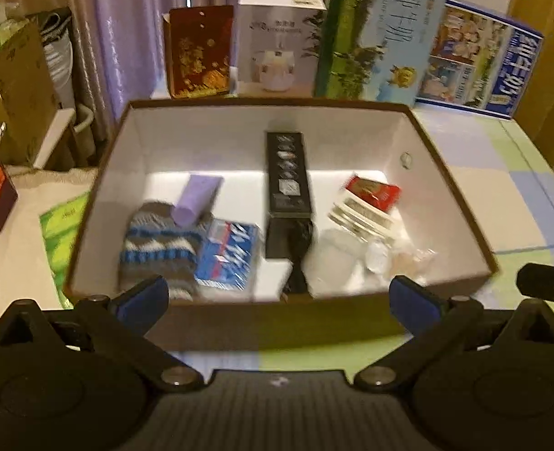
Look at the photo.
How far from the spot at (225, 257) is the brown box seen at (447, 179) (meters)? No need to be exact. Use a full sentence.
Taking depth into account, the brown box seen at (447, 179) and the spot at (225, 257) are 0.24 meters apart.
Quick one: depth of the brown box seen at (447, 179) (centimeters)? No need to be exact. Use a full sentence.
The brown box seen at (447, 179) appears at a camera distance of 31 centimeters.
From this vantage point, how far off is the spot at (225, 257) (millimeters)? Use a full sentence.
The camera sees the spot at (225, 257) at a depth of 334 millimeters.
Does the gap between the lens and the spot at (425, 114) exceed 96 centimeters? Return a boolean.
False
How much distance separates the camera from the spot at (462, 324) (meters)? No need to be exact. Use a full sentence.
The distance between the lens and the spot at (462, 324) is 0.08 meters.
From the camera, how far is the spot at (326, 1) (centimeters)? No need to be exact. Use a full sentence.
The distance from the camera to the spot at (326, 1) is 44 centimeters.
